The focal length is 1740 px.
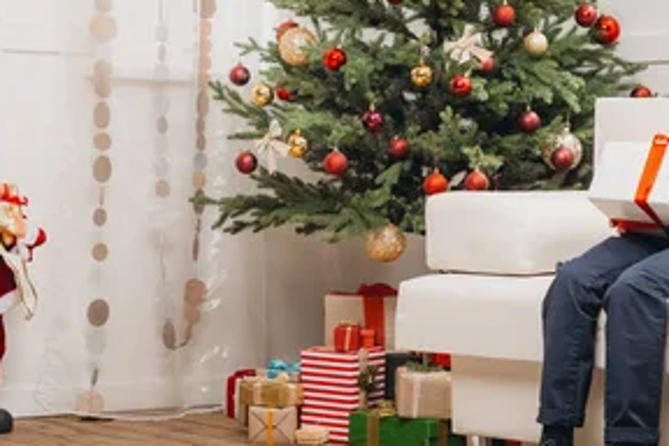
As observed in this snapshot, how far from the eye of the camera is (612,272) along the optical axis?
2.97m

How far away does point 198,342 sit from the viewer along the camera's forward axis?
4.70m

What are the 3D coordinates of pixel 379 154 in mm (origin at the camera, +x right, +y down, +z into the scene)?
(111, -168, 4252)

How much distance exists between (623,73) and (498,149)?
0.43 m

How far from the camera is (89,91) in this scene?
15.0 ft

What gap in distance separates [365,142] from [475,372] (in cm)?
115

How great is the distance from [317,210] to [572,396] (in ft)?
4.91

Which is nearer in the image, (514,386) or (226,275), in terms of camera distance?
(514,386)

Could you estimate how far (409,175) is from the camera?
4312mm

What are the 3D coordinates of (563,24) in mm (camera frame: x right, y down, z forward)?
(615, -535, 4634)

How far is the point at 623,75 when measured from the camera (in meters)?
4.48

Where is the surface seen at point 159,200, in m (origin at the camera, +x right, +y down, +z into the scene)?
(-0.47, -0.06, 4.66)

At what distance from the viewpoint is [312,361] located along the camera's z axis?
13.7ft

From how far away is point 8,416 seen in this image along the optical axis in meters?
4.28

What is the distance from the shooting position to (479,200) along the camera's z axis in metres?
3.25

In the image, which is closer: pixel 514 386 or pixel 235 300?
pixel 514 386

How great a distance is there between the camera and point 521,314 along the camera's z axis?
3.05 m

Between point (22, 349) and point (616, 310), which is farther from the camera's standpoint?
point (22, 349)

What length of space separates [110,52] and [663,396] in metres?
2.15

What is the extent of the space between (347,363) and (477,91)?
715 millimetres

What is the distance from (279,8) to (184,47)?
32 centimetres
